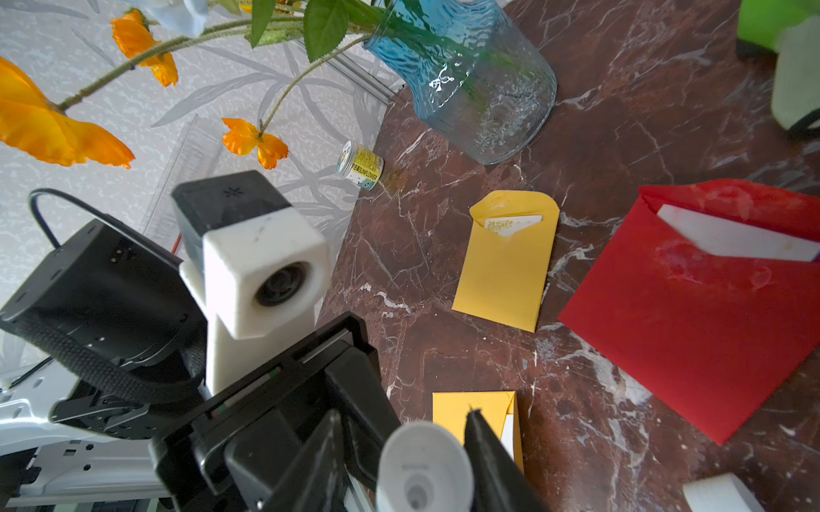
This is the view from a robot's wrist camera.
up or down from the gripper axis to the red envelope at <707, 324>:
down
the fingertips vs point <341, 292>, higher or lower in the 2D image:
lower
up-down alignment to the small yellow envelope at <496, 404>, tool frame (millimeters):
down by 145
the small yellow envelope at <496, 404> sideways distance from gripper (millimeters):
right by 88
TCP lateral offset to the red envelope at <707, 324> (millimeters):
right by 182
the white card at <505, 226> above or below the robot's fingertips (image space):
above
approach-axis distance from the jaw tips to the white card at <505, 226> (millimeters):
239
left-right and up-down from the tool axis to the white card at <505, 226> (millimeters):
right by 114, then down by 26
